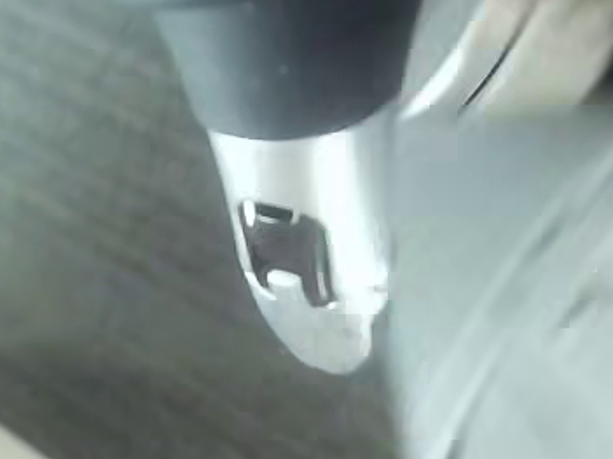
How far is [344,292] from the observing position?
116mm

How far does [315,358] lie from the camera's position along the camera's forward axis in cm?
13.5

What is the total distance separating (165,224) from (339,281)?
0.575 metres

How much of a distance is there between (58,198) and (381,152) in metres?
0.656

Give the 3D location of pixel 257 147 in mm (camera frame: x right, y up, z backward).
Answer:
(-9, 15, -93)

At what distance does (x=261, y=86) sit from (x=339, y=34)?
15 mm

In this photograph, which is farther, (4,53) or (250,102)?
(4,53)

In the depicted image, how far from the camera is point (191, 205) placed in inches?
25.61

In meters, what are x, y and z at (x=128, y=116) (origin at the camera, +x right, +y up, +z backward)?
(-0.220, 0.143, -0.629)

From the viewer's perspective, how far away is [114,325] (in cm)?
69.5

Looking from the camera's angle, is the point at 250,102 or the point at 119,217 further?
the point at 119,217

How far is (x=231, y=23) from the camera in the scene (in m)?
0.076

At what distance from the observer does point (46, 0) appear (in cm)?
60.0

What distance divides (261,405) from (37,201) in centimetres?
40.5

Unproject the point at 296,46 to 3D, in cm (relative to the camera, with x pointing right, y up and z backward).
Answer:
(-0.2, 2.8, -8.2)

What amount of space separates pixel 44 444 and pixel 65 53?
1.865 ft

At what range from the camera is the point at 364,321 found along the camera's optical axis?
0.126 metres

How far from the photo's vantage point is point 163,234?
660 mm

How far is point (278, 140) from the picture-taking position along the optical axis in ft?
0.302

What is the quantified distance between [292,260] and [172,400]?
66.9 centimetres
